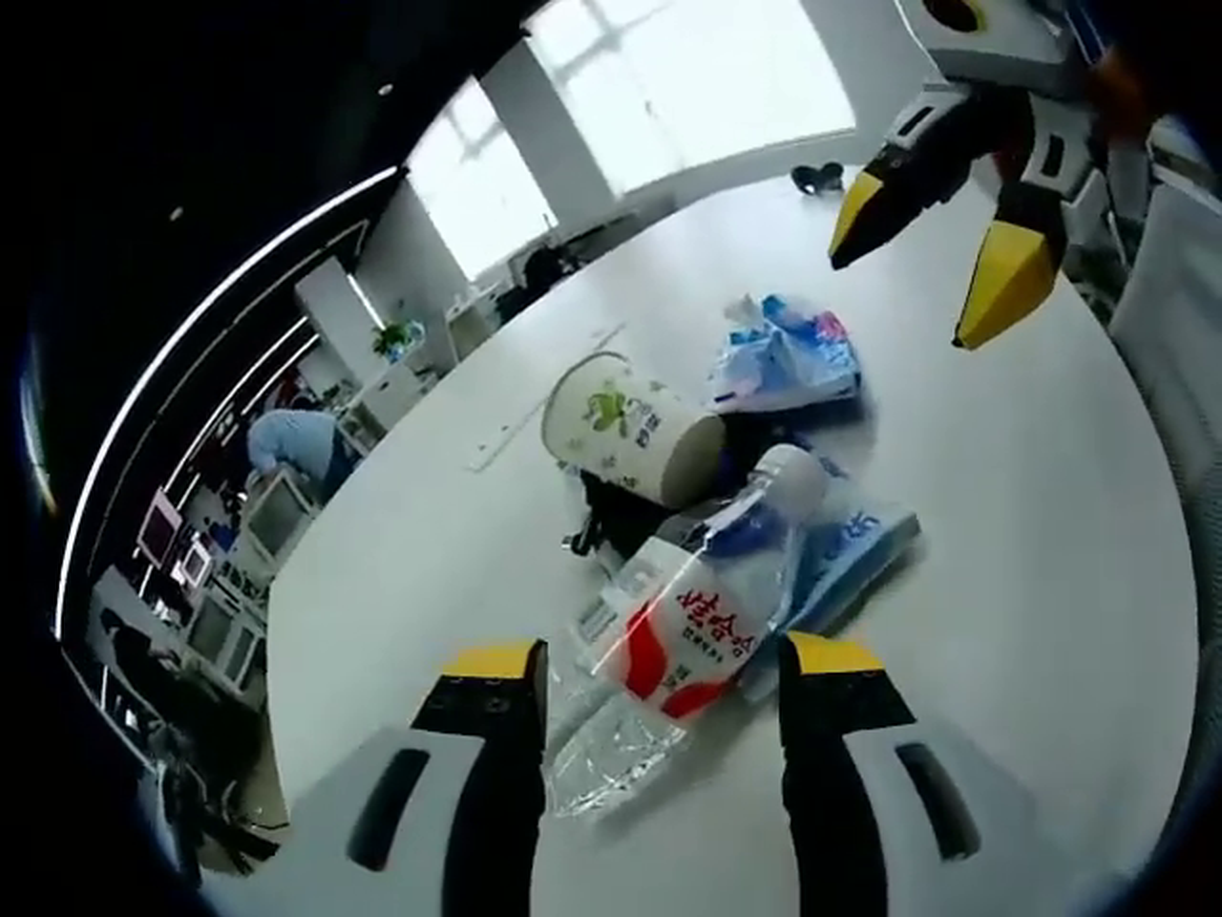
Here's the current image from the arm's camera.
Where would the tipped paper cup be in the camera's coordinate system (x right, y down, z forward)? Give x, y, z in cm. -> (-1.1, -2.2, 19.2)
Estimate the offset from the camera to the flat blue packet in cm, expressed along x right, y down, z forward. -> (8.2, 3.4, 14.7)
